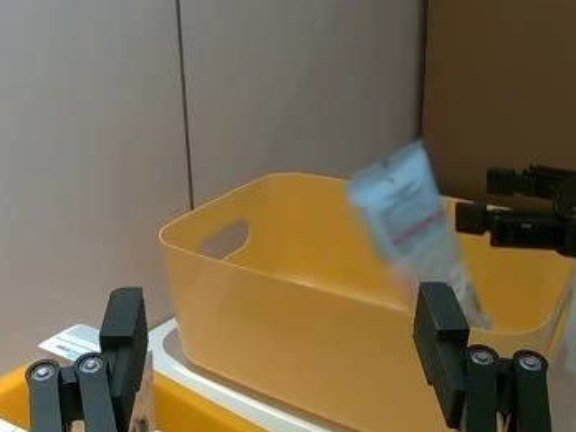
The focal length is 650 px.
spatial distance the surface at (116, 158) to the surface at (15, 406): 8.2 inches.
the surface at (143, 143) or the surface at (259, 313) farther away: The surface at (143, 143).
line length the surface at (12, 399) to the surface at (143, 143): 9.2 inches.
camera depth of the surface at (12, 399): 16.3 inches.
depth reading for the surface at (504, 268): 22.5 inches.
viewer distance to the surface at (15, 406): 16.4 inches.
